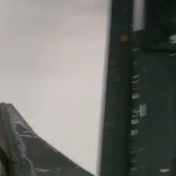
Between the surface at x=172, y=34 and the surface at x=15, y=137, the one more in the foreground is the surface at x=15, y=137.
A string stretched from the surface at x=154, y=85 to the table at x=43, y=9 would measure 19.2 centimetres.
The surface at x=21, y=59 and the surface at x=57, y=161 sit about 44.5 centimetres from each other.
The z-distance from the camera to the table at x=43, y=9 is 57.1 centimetres.
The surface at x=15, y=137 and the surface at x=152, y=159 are 36.4 centimetres apart.
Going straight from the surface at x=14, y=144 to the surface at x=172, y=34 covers 45.1 centimetres.
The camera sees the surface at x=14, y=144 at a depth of 10.2 centimetres.
